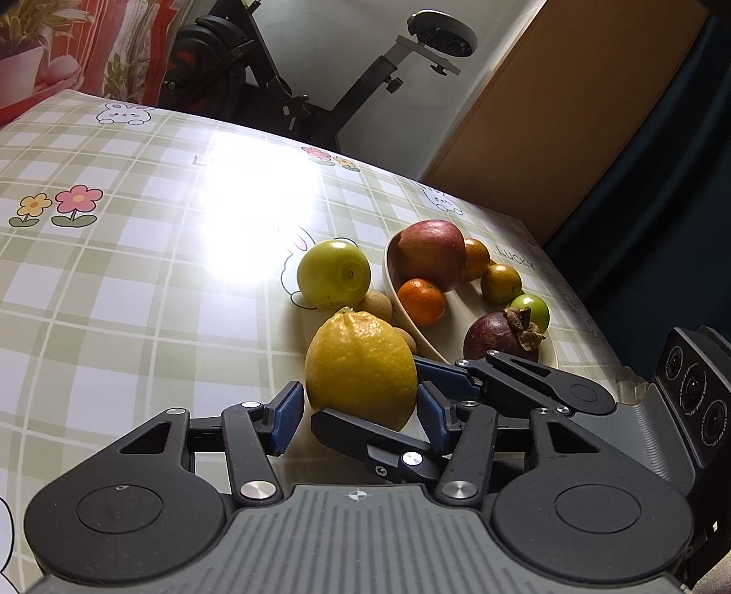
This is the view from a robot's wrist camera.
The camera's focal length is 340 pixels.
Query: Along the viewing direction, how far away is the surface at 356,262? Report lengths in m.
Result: Around 0.211 meters.
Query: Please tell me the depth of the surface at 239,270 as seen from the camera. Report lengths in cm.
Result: The depth is 22.1 centimeters.
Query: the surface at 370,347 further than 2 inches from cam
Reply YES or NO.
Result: YES
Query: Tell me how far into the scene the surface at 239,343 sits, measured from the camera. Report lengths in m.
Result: The camera is 0.186 meters from the surface at 239,343.
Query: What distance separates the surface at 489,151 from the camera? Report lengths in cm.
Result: Its depth is about 61.3 centimeters.
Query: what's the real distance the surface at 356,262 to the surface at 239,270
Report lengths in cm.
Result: Around 8.0 centimeters, point to point.
